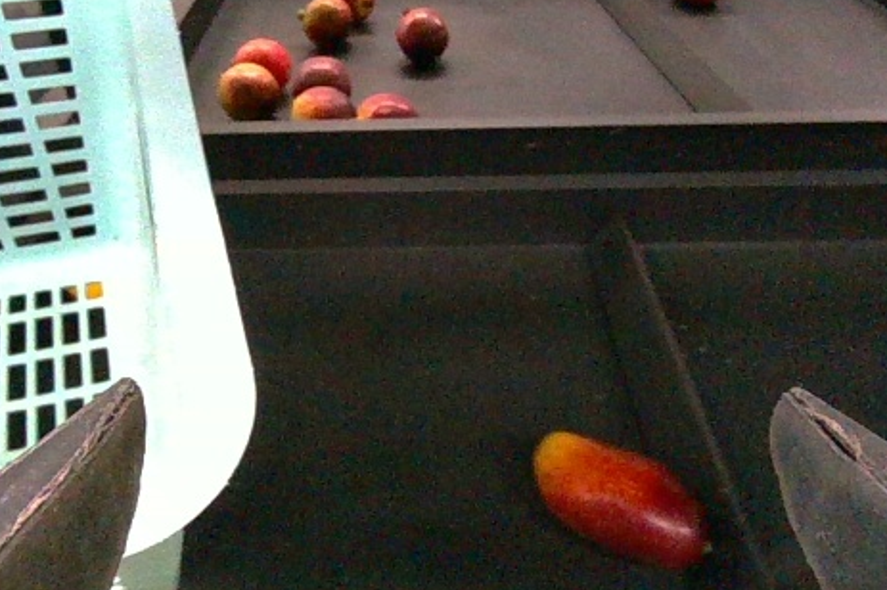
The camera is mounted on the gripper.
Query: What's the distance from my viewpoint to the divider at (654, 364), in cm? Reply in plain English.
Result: Along the camera's viewing axis, the divider at (654, 364) is 58.1 cm out.
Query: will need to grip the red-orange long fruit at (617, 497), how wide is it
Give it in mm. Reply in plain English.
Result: The red-orange long fruit at (617, 497) has a width of 64 mm.
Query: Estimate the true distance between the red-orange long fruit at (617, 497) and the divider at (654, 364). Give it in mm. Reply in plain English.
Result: The segment joining the red-orange long fruit at (617, 497) and the divider at (654, 364) has a length of 131 mm.
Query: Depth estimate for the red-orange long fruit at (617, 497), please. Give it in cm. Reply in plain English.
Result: The distance between the lens and the red-orange long fruit at (617, 497) is 48.5 cm.
